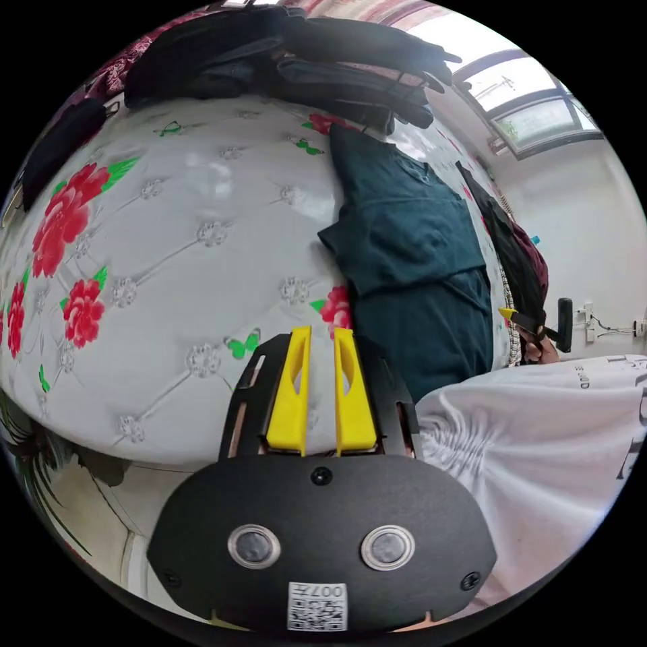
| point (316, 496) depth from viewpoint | 4.1 centimeters |
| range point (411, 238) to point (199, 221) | 28.3 centimeters |
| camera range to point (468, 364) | 30.5 centimeters |
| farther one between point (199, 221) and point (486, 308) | Point (486, 308) |
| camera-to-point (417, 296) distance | 26.3 centimeters |
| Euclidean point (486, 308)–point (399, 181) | 35.3 centimeters |
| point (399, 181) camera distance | 27.7 centimeters |
